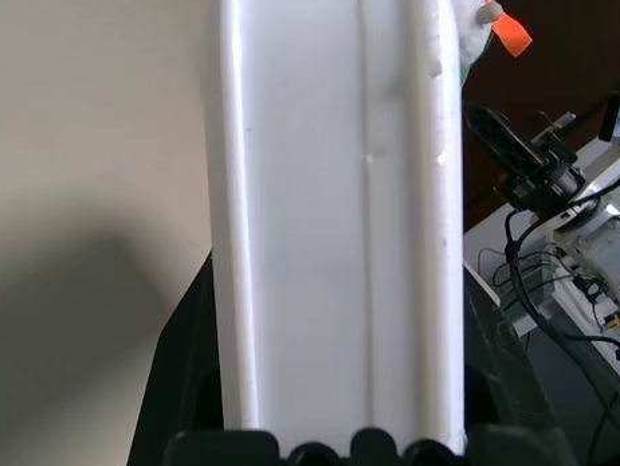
- Is it the spot at [312, 34] or the spot at [46, 164] that's farther from the camera?
- The spot at [46, 164].
- What depth would a depth sensor at the camera report for the pencil case at [340, 164] (cm)? Round it.
- 6 centimetres.
- Is the spot at [112, 32] out past 20 centimetres from the camera?
- Yes.
- Is the spot at [372, 12] less than 14 centimetres from the camera?
- Yes.
- Does the spot at [176, 337] sit beyond the 5 centimetres mark from the camera?
- Yes.
- Report the depth value at the spot at [246, 87]. Use cm. Round it.
- 7 centimetres.
- Estimate the distance from the camera to the spot at [395, 82]. Use cm. Round it.
- 6 centimetres.
